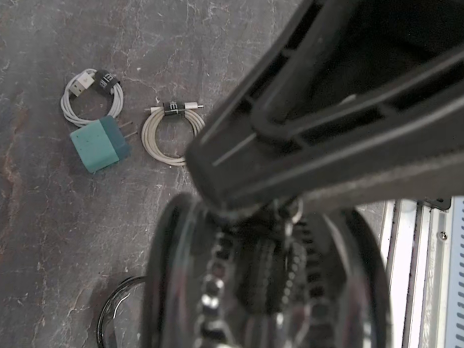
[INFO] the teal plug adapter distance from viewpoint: 34 cm
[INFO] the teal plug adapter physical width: 5 cm
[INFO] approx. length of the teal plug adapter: 7 cm
